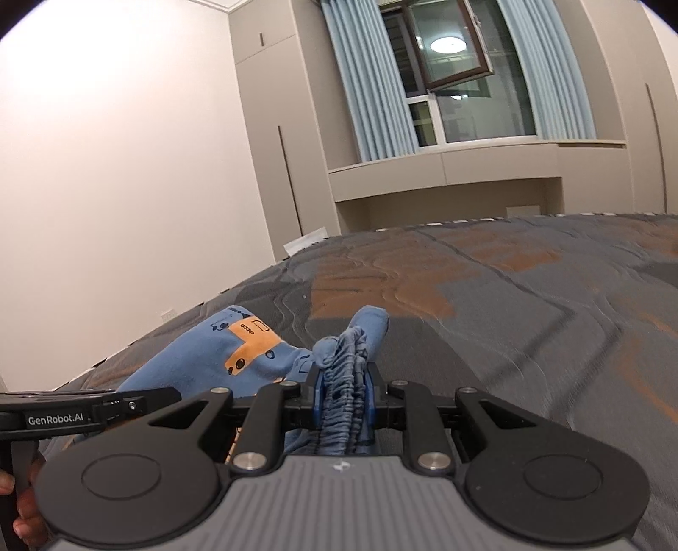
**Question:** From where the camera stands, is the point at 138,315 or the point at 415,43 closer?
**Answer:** That would be the point at 138,315.

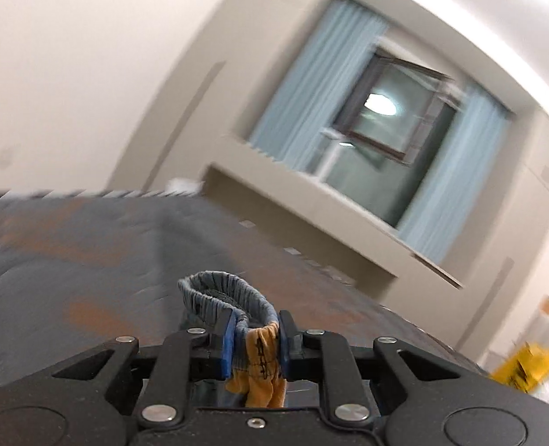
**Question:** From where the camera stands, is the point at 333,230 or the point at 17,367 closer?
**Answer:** That would be the point at 17,367.

